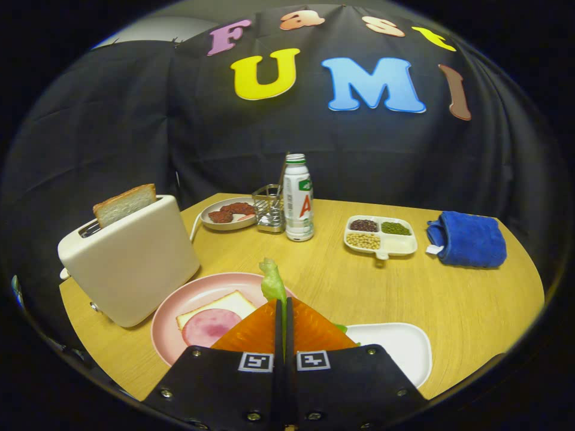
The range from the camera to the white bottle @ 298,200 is 381 mm.
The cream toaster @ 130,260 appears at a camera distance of 189 mm.
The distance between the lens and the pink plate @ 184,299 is 243 mm.
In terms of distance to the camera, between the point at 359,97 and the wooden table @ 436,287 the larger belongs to the point at 359,97.
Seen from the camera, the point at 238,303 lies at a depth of 231 mm.
